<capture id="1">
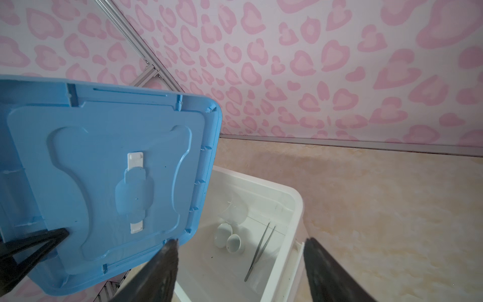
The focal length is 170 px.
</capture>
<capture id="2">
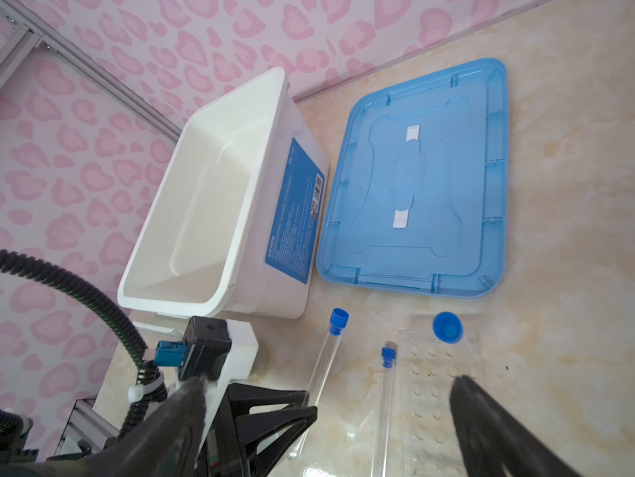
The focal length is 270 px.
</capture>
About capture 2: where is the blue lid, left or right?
right
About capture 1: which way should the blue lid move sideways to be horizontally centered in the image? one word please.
right
